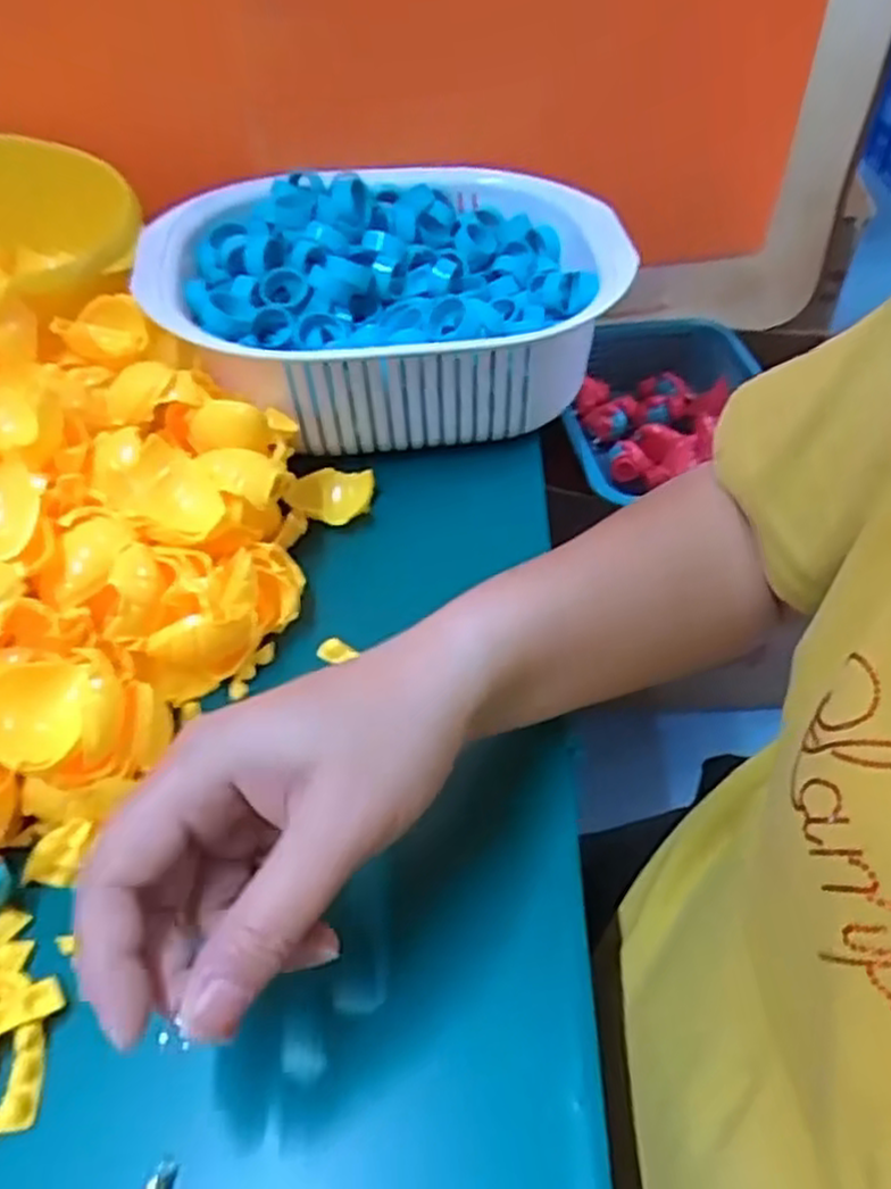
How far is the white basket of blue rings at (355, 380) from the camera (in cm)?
50.1
